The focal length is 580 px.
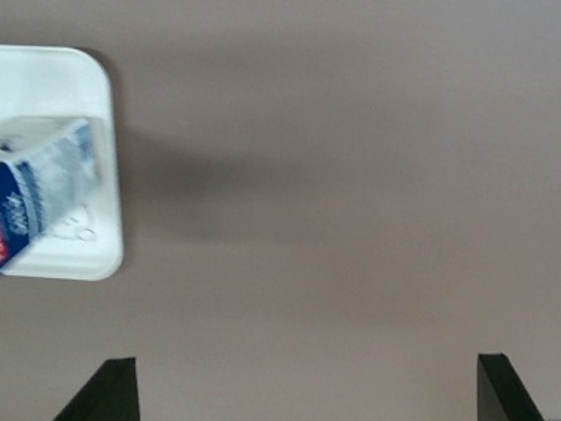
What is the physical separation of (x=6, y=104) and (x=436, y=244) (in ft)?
1.328

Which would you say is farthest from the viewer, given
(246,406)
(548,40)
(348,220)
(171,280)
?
(246,406)

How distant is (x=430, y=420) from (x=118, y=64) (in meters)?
0.456

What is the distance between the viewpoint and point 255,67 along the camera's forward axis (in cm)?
48.5

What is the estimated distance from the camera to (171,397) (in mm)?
633

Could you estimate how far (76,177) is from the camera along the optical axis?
1.649ft

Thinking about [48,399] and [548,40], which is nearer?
[548,40]

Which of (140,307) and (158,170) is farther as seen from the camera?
(140,307)

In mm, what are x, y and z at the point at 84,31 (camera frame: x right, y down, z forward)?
(-167, -153, 499)

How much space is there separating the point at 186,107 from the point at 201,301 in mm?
192

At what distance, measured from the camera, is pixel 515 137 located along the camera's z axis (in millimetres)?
469

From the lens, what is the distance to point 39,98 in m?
0.524

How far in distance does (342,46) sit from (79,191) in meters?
0.254

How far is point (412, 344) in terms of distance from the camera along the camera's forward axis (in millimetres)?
562

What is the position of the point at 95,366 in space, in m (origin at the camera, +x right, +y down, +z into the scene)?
(-0.188, 0.159, 0.633)

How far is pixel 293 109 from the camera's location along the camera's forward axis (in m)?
0.493

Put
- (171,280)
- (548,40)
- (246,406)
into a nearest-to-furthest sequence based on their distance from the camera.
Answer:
1. (548,40)
2. (171,280)
3. (246,406)

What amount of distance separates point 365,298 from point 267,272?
96mm

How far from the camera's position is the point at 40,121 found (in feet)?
1.707

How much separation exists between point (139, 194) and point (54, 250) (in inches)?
4.14

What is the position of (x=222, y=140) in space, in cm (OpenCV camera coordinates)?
(-5.0, -6.3, 51.5)

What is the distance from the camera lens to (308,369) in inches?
23.32

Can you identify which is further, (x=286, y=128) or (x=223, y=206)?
(x=223, y=206)
